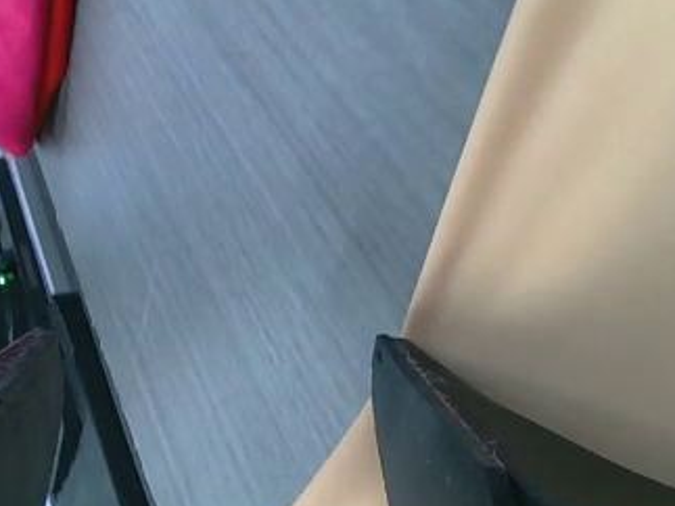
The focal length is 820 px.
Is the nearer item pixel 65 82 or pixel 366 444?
pixel 366 444

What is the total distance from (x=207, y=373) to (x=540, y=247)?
0.14 m

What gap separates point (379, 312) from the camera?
162 millimetres

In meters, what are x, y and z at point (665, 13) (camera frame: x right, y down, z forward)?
(0.039, -0.029, 0.105)

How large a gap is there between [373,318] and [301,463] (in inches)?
1.94

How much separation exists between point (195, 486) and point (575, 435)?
160 millimetres

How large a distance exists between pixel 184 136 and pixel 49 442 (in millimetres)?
123

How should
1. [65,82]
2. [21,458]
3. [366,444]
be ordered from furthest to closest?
[65,82], [366,444], [21,458]

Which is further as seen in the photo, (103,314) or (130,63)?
(103,314)

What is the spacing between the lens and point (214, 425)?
23.7 cm

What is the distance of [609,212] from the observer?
114mm

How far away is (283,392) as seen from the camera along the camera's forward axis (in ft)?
0.65

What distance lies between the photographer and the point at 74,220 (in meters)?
0.35

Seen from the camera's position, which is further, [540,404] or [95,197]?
[95,197]

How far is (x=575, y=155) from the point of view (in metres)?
0.12

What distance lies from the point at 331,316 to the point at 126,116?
0.14 meters

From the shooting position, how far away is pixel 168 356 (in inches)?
10.39

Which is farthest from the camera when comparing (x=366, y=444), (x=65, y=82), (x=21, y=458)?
(x=65, y=82)

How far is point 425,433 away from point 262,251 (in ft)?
0.31

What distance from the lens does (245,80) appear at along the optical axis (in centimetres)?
20.1

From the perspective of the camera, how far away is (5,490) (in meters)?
0.11

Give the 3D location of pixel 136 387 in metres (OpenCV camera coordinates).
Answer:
(-0.074, 0.050, 0.295)

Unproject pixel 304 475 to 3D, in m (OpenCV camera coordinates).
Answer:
(-0.008, 0.052, 0.192)
